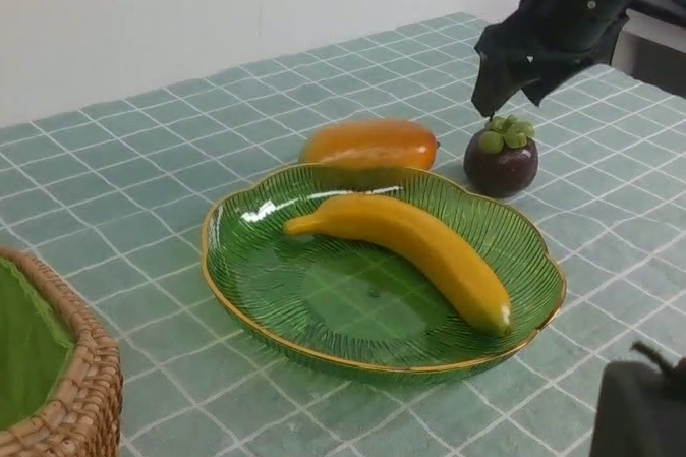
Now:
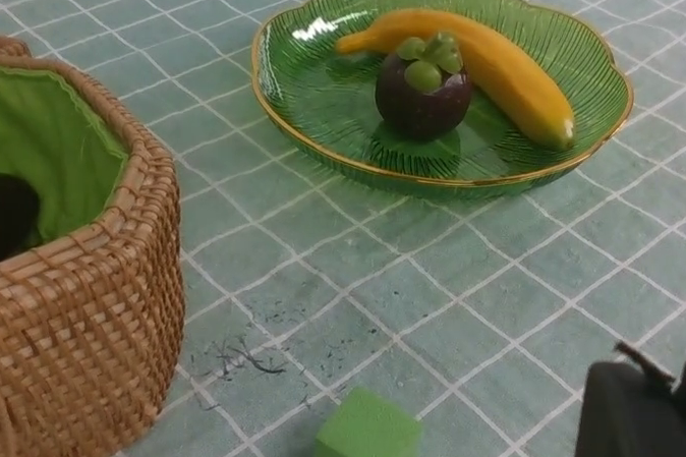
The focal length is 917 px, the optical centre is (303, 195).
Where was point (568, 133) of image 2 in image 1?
[505, 320]
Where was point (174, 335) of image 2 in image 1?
out of view
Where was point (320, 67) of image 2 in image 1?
[268, 247]
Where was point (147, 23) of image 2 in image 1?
[101, 200]
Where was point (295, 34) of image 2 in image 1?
[245, 215]
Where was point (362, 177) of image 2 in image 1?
[306, 361]
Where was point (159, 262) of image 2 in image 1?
[98, 454]
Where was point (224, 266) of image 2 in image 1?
[164, 452]
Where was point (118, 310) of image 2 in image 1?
out of view
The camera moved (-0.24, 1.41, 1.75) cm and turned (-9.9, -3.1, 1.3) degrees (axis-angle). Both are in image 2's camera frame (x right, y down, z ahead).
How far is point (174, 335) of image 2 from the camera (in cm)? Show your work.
In image 1: out of view, so can't triangulate
Depth by eye ≈ 43.8 cm
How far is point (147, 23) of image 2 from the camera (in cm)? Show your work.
In image 1: (101, 200)
Lens distortion: small
Without the rotation = (101, 200) rotated by (9.9, 3.1, -1.3) degrees = (149, 45)
Shift in y = 45 - 23 = 22 px
Pixels from centre = 45 - 195 = -150 px
Depth = (focal length × move down - pixels from centre × move ahead) / shift = (917 × 1.41 - (-150) × 1.75) / 22 = (1292.97 - (-262.5)) / 22 = 1555.47 / 22 = 70.7 cm
